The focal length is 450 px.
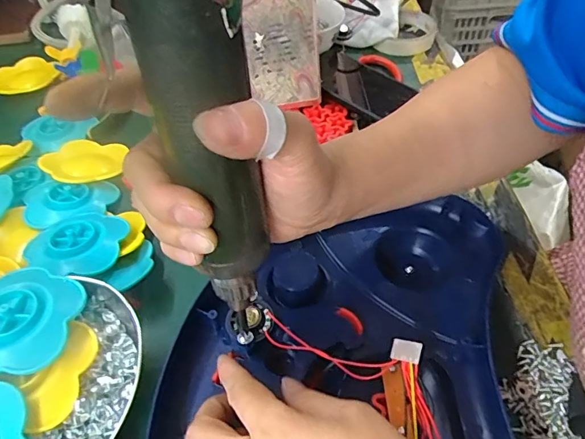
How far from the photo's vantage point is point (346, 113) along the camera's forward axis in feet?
1.568

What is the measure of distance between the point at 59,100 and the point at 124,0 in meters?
0.047

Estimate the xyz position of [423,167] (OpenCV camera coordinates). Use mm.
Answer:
(78, -31, 272)

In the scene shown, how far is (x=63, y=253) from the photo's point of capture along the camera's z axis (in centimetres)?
34.3

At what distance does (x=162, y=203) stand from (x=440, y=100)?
195mm

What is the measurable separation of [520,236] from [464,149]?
136 millimetres

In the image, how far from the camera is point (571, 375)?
0.301 metres

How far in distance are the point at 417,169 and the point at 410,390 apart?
12.5 cm

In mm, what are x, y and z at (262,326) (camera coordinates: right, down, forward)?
(-19, 68, 288)

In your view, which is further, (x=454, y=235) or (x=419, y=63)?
(x=419, y=63)

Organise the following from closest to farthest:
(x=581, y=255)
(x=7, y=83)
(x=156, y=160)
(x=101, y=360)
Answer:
(x=156, y=160) < (x=581, y=255) < (x=101, y=360) < (x=7, y=83)

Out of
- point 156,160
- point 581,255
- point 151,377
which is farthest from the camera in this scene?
point 151,377

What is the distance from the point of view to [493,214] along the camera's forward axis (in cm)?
39.7

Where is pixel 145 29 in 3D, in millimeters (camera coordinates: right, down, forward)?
(-49, -63, 152)

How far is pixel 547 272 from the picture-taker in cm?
35.9

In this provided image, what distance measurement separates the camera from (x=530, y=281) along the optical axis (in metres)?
0.354

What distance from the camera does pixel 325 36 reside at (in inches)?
20.40

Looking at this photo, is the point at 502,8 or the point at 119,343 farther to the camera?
the point at 502,8

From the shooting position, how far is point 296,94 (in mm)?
484

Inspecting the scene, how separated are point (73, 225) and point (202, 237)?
219 mm

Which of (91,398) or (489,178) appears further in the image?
(489,178)

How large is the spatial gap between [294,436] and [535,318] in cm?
22.5

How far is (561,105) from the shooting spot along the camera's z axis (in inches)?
10.72
